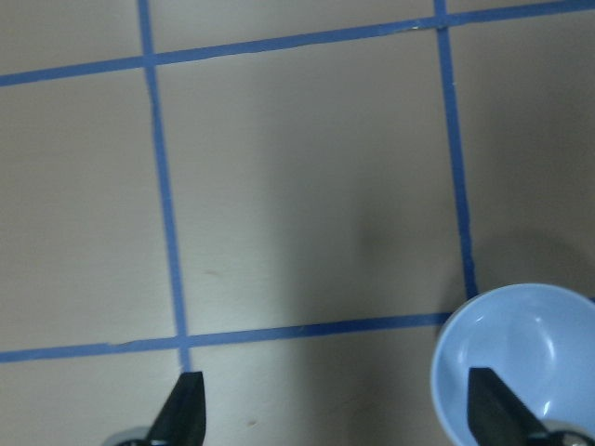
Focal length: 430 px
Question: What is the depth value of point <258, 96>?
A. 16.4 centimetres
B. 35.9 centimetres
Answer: B

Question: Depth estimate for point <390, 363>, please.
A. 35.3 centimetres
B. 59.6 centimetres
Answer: A

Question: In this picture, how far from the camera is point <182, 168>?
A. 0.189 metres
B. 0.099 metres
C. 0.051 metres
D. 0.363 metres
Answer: D

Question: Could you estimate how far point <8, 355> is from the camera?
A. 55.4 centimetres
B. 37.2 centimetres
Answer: B

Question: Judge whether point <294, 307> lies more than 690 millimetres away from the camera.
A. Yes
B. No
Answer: B

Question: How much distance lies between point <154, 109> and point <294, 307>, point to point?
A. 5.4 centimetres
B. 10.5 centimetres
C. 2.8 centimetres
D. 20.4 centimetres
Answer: D

